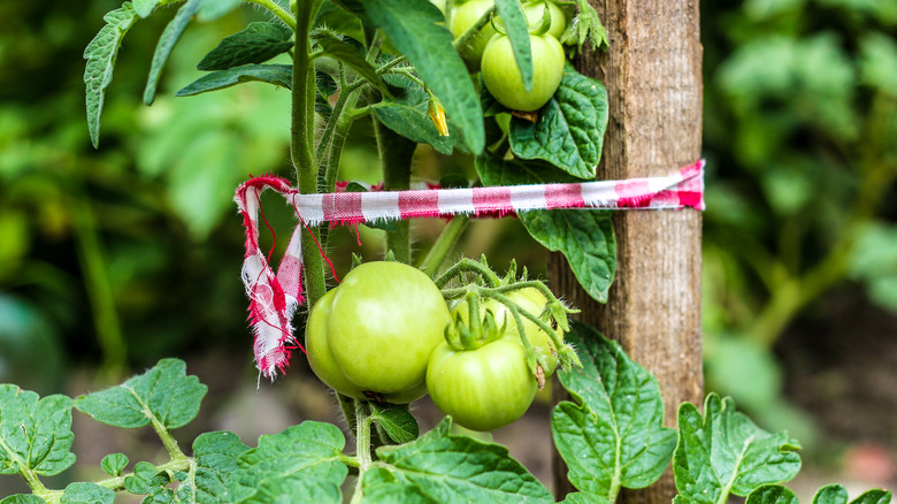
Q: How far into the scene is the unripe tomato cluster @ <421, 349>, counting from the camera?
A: Depth: 42.5 cm.
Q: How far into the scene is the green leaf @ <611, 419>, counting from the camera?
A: Depth: 50.0 cm.
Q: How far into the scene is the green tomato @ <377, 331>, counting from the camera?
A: Depth: 41.9 cm.
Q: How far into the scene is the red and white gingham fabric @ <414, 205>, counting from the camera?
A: Depth: 48.0 cm.
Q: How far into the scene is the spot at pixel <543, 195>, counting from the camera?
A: Depth: 48.5 cm.
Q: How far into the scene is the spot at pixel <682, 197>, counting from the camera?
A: Depth: 52.5 cm.
